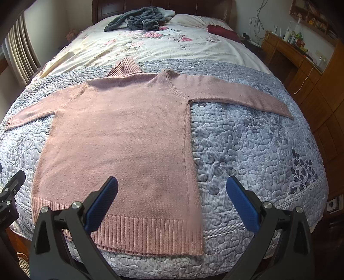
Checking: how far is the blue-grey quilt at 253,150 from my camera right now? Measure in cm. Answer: approximately 29.5 cm
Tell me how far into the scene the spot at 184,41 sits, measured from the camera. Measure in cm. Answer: approximately 66.9 cm
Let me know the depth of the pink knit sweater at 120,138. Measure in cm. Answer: approximately 30.1 cm
